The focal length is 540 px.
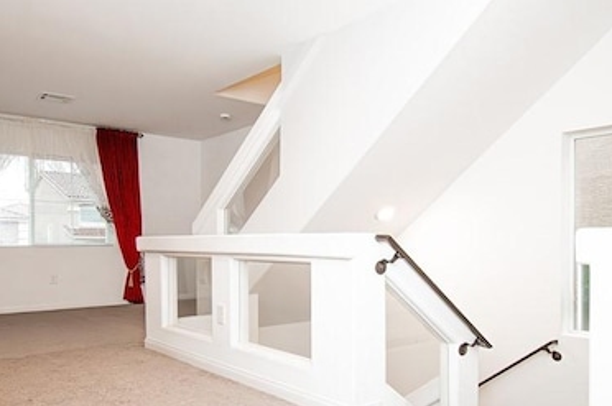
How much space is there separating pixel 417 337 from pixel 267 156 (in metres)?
2.37

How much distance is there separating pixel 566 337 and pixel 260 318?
2.43 metres

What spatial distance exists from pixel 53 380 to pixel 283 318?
1.60m

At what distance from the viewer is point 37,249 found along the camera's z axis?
7.01 metres

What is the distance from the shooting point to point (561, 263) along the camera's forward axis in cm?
427

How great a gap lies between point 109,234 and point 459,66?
18.7 ft

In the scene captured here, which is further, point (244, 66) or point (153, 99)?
point (153, 99)

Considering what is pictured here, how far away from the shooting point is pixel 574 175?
443 centimetres

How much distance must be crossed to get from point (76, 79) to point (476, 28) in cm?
385

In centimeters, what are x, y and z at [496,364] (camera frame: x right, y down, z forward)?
(161, 138, 457)

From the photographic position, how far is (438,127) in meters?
4.18

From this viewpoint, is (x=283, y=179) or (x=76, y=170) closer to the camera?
(x=283, y=179)

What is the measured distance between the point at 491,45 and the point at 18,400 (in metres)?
3.63

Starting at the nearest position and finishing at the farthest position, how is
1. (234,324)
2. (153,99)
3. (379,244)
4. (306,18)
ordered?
(379,244), (234,324), (306,18), (153,99)

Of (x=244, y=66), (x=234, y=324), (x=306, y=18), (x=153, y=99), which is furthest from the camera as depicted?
(x=153, y=99)

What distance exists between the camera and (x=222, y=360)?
11.6ft

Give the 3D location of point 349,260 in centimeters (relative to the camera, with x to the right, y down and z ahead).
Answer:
(21, 29, 268)

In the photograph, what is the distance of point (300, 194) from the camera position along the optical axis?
14.9 feet

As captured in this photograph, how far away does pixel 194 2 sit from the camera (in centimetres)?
379

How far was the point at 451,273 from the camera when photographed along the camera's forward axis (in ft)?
16.3

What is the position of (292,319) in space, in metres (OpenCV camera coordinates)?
(-0.09, 0.70, 3.19)

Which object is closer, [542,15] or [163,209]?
[542,15]

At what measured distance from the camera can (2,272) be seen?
6.72m
